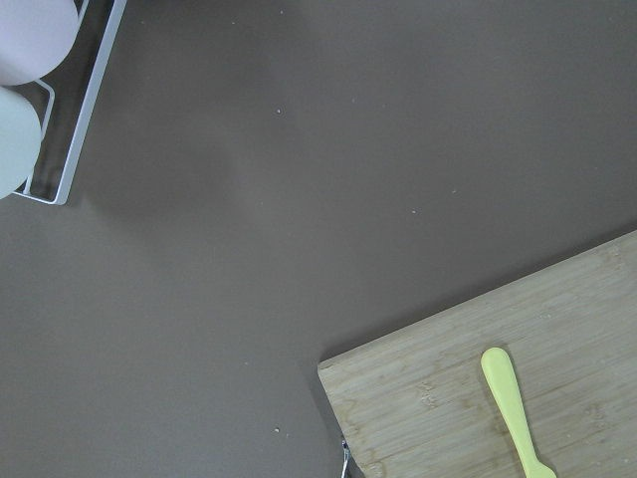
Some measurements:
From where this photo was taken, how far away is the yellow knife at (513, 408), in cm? Estimated at 34.6 cm.
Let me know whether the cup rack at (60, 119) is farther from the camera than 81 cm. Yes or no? no
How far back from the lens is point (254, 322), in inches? I'd estimate 14.5 in.
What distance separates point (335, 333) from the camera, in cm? About 36.9 cm.
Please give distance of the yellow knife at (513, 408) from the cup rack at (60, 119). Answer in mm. Close to 410 mm.
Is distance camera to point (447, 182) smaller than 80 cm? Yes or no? yes
